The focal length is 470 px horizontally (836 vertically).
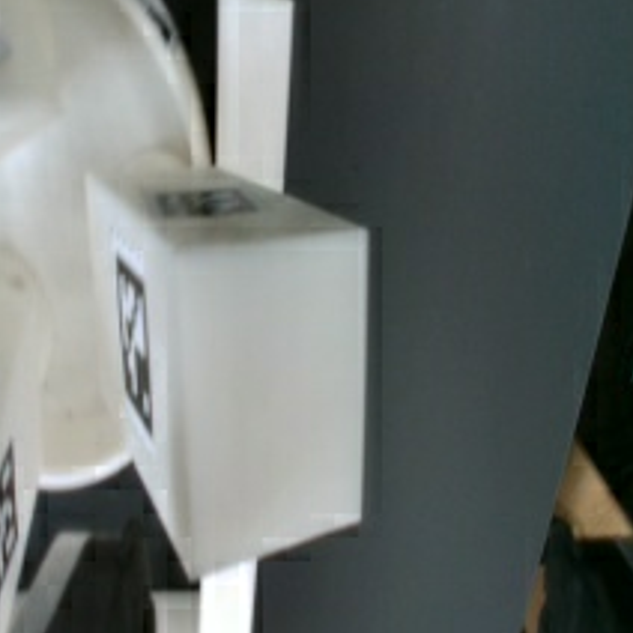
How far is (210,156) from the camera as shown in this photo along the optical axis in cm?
15.1

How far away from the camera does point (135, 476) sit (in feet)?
0.645

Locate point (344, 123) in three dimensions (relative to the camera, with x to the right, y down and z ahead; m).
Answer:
(0.011, -0.041, 0.176)

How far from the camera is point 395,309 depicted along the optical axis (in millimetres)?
200

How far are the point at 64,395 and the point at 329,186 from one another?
0.350 feet

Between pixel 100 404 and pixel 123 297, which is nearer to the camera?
pixel 123 297

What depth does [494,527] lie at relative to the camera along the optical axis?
0.789 feet

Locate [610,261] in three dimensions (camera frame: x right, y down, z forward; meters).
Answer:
(0.133, -0.014, 0.214)

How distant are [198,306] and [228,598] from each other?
0.122 m

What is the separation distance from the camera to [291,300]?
8.4cm

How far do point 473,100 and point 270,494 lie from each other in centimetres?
13.5

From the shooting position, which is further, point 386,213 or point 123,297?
point 386,213

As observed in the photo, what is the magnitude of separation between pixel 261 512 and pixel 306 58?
0.108 meters

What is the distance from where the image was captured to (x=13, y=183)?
15.4cm

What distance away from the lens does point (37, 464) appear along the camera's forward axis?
0.148 meters

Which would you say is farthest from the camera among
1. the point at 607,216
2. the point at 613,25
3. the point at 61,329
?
the point at 607,216

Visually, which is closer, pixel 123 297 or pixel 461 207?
pixel 123 297

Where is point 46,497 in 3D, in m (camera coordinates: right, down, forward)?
(-0.109, 0.041, 0.191)

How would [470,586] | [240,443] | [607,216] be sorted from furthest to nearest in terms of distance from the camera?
[470,586], [607,216], [240,443]

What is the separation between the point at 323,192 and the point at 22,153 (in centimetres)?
10.2

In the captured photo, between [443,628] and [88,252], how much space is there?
0.201 metres

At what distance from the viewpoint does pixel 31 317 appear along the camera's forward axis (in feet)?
0.483

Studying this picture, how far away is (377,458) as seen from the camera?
0.217 meters
